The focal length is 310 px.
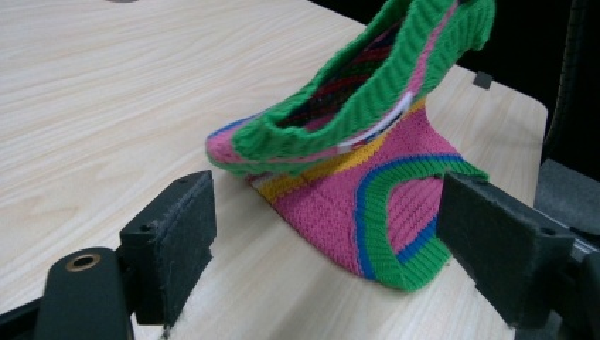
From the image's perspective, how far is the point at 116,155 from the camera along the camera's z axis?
209 mm

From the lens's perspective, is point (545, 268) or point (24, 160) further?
point (24, 160)

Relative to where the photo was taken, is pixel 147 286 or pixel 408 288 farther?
pixel 408 288

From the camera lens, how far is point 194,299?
154mm

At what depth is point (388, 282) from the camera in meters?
0.176

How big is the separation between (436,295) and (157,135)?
0.218m

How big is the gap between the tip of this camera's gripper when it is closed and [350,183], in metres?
0.109

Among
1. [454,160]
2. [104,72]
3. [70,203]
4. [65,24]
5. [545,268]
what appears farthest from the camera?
[65,24]

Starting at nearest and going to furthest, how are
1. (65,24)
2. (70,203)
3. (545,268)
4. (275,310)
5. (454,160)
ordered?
(545,268), (275,310), (70,203), (454,160), (65,24)

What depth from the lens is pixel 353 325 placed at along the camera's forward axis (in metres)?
0.160

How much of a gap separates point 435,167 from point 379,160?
4.4cm

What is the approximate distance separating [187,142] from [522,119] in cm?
36.6

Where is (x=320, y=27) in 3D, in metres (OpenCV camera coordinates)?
(0.029, -0.203, 0.436)

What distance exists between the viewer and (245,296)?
0.525 ft

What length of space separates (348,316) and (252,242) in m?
0.067

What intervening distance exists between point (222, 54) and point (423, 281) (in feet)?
0.949

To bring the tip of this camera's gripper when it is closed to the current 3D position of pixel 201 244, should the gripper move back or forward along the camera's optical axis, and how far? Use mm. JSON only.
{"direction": "back", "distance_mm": 21}

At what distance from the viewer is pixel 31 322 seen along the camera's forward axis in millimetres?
59

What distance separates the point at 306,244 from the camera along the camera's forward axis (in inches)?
7.42

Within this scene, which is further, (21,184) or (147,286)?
(21,184)

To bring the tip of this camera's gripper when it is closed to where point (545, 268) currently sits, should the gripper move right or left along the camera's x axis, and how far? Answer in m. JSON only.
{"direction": "right", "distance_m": 0.039}

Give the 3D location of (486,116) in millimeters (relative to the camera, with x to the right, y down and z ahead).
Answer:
(207, -60, 341)

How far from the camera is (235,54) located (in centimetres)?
33.7

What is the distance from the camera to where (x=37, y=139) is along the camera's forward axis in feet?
0.675

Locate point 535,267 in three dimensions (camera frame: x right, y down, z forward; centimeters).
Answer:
(4.7, 1.9, 6.1)

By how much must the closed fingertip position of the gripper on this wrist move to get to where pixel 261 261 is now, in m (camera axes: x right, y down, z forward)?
(-0.032, 0.044, 0.062)

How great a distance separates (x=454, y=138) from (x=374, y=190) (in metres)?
0.136
